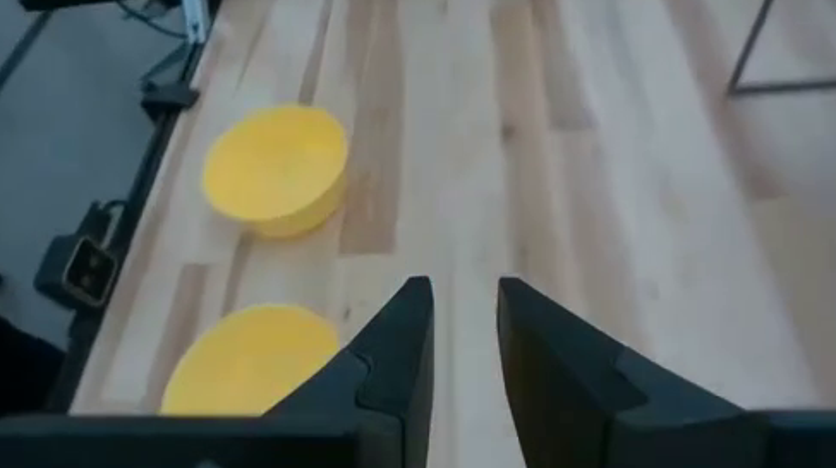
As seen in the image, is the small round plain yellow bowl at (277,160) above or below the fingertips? Above
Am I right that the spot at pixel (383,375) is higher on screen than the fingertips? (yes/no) No
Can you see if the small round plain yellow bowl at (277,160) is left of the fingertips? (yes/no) Yes
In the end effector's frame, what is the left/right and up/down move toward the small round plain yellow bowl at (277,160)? 5.2 in left; 3.4 in down
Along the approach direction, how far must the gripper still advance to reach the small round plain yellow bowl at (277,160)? ~15.2 in
